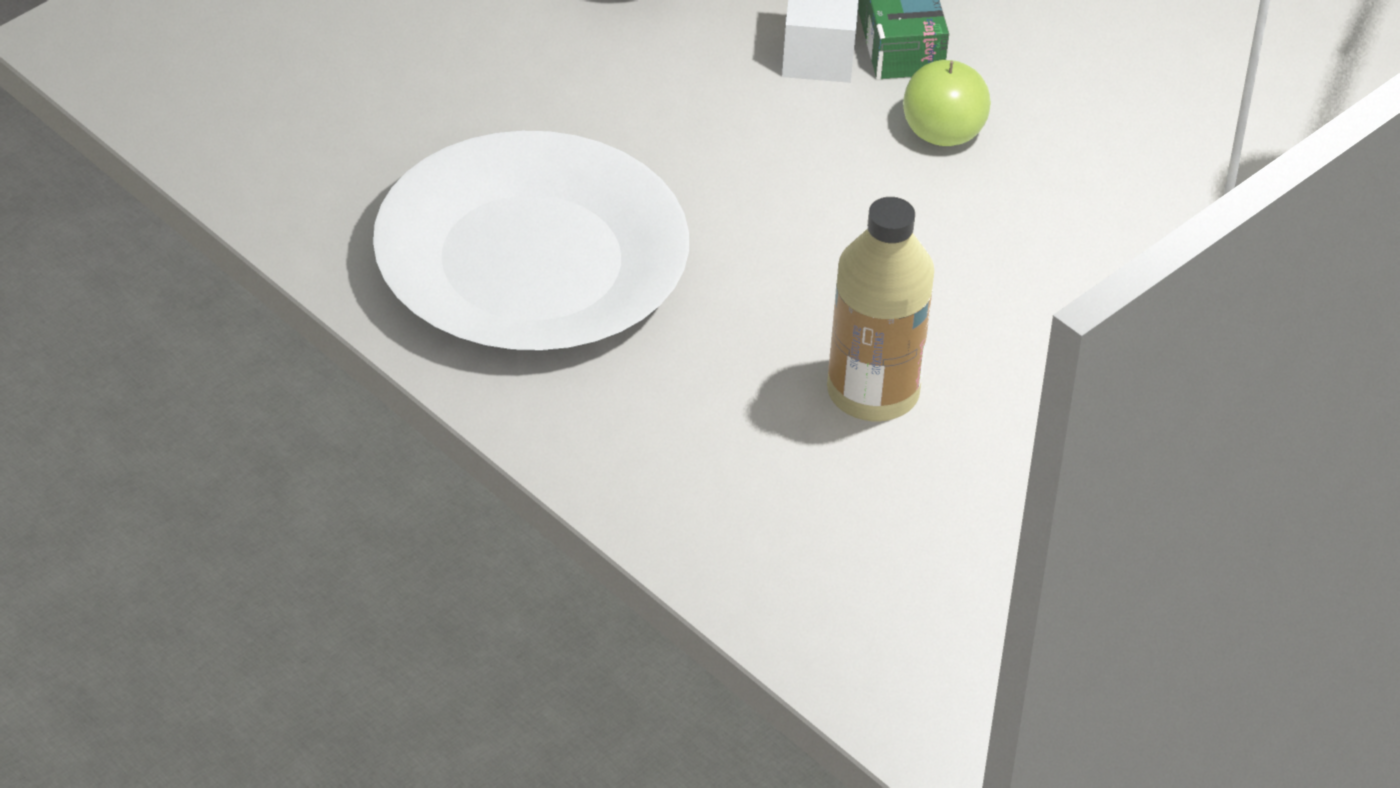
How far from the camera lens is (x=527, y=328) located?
8.584 ft

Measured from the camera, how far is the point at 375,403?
376.0 cm

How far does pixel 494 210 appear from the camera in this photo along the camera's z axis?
270.1cm

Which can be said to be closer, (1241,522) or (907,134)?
(1241,522)

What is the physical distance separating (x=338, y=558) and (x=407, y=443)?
0.521 feet

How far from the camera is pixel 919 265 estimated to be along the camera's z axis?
8.219 feet

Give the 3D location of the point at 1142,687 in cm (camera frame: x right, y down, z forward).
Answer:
(26.1, 17.3, 230.3)

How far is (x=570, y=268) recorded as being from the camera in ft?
8.742

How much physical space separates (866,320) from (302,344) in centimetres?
138.6

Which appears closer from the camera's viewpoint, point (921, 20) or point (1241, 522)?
point (1241, 522)

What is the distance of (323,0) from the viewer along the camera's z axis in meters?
2.854

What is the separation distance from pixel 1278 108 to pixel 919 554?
519 mm

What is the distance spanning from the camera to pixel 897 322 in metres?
2.516

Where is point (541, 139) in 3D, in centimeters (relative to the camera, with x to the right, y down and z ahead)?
(-11.1, -17.8, 272.9)

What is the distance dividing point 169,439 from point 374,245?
111.7 cm

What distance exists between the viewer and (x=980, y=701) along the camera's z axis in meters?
2.420

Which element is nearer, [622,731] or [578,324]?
[578,324]

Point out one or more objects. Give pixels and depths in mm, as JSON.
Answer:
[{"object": "plate", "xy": [531, 240], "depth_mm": 2682}, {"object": "block", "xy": [820, 39], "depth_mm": 2787}]
